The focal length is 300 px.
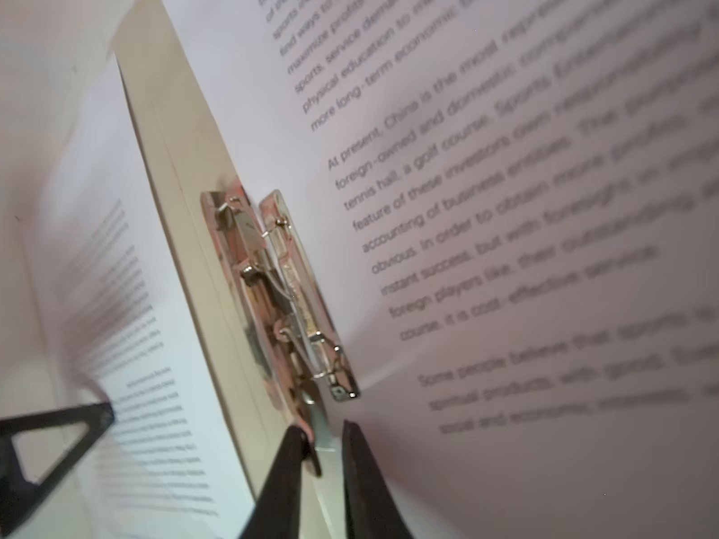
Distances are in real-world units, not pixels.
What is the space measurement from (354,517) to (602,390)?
0.203ft

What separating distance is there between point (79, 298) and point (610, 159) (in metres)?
0.29

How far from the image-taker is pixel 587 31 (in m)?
0.07

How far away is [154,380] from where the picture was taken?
0.517ft

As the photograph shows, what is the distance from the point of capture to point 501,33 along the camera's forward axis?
7.7 centimetres

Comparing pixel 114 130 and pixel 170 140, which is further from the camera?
pixel 114 130

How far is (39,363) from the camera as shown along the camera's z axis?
0.829ft

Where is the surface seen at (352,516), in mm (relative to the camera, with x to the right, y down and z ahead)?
(-2, 60, 78)

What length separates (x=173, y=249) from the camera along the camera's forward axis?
14.0cm

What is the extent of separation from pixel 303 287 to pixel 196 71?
102 mm

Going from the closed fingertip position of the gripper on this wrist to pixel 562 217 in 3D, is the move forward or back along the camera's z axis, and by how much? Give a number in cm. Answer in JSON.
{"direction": "back", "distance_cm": 1.8}

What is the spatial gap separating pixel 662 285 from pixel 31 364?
44.6 centimetres

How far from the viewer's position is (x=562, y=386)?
0.08m

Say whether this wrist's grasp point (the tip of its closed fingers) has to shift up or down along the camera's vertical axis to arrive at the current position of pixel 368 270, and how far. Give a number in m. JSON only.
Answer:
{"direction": "up", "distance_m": 0.050}

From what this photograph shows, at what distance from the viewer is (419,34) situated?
0.276 ft

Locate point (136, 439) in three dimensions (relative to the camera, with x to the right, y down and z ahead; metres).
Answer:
(-0.140, 0.100, 0.174)

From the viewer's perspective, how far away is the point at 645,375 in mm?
72

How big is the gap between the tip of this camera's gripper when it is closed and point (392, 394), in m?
0.03

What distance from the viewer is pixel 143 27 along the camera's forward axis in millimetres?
137

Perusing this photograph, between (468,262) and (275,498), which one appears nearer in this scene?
(275,498)

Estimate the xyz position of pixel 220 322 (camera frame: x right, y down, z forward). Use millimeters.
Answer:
(-63, 22, 129)

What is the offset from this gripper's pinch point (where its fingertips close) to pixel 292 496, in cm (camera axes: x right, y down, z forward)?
(-0.2, -0.4, -2.9)

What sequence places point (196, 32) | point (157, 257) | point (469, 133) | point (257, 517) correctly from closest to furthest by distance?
1. point (257, 517)
2. point (469, 133)
3. point (196, 32)
4. point (157, 257)

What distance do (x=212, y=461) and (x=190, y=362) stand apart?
0.05 metres

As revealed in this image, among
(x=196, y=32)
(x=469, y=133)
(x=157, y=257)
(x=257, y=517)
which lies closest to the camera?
(x=257, y=517)

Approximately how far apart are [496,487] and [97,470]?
0.28 m

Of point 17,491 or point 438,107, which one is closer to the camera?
point 438,107
